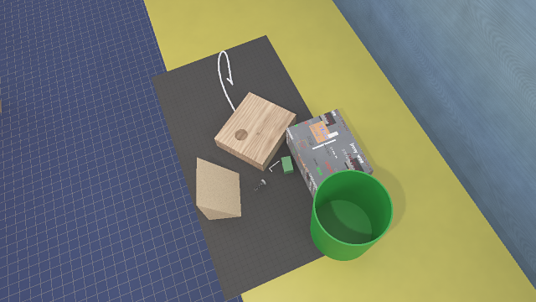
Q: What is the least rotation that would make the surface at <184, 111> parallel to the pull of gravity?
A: 90 deg
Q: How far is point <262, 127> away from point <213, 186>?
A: 8 inches
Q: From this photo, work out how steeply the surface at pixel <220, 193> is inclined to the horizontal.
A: 56 deg
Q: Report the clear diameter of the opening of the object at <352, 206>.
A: 5 inches
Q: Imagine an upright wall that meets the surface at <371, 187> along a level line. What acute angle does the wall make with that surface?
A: 0 deg
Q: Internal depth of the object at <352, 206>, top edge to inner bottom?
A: 6 inches
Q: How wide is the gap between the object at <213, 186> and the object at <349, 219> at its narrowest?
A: 6 inches
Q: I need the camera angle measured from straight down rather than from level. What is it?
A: 26 deg
